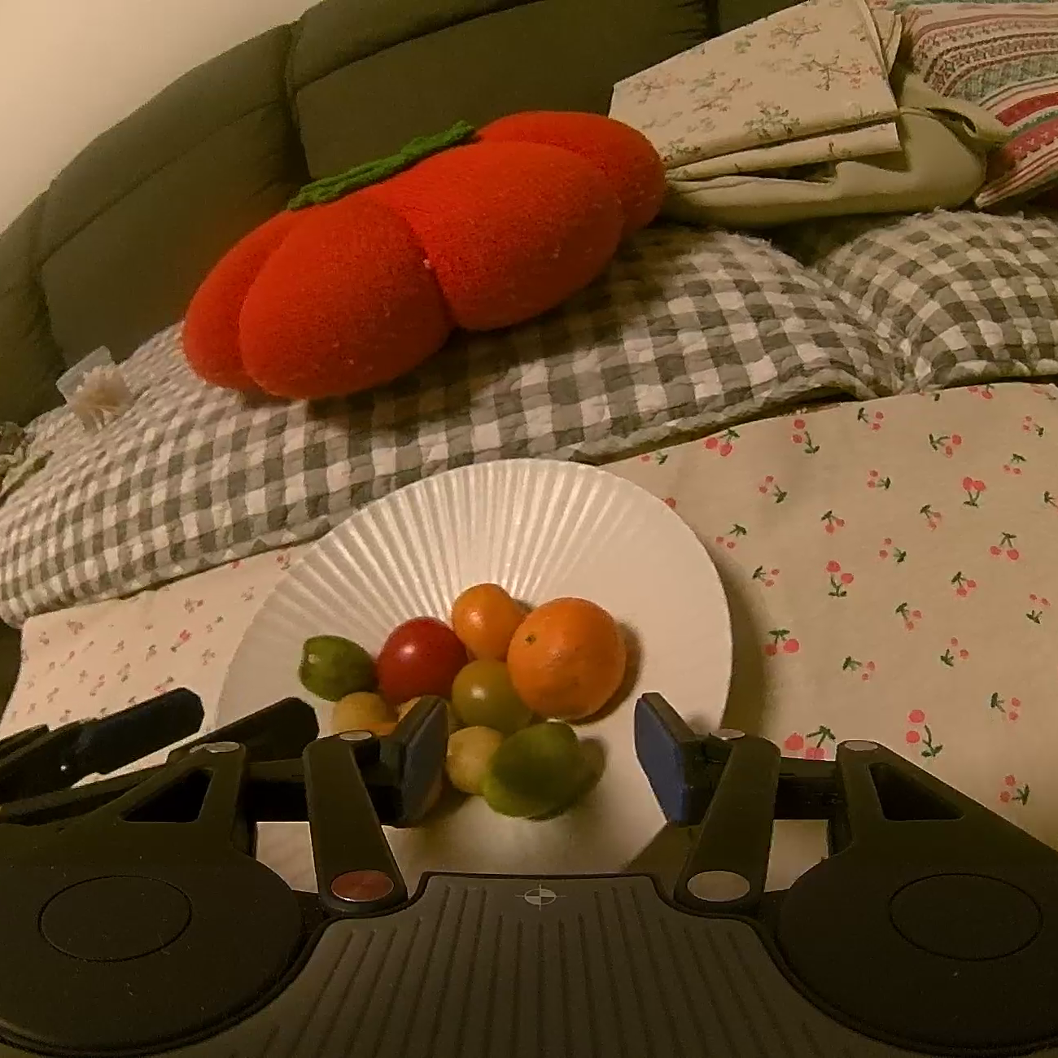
In the real scene, the red fruit seen at x=421, y=659 and the white ribbed plate seen at x=539, y=526 are separated by 7.8 cm, point to point.
The distance separating the green fruit seen at x=335, y=666 and the orange seen at x=566, y=659 is roughly 9.8 cm.
The distance from the camera to the red fruit seen at x=421, y=659 is 22.7 cm.
Of the pair the white ribbed plate and the orange seen at x=566, y=659, the one farther out is the white ribbed plate.
